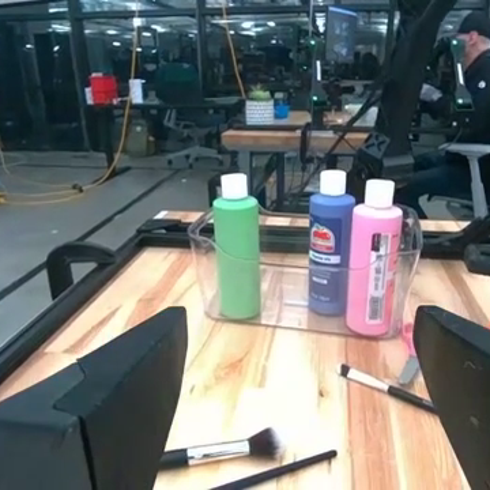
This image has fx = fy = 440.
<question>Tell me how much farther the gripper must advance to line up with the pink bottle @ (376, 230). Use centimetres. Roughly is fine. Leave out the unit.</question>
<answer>32</answer>
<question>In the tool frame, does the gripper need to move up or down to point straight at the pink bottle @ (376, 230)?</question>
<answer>down</answer>
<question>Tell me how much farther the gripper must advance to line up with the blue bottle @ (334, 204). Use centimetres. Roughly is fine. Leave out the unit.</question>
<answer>35</answer>
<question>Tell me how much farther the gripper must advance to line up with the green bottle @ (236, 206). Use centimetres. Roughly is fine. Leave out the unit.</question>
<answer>35</answer>
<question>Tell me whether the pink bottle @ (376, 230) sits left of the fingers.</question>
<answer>No</answer>
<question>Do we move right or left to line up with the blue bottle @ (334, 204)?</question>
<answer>right</answer>
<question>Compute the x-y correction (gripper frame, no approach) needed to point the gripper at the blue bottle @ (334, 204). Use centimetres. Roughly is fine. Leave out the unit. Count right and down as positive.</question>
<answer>6, 6</answer>
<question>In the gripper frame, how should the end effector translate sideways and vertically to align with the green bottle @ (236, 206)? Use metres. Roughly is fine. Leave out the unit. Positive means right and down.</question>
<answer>-0.05, 0.06</answer>
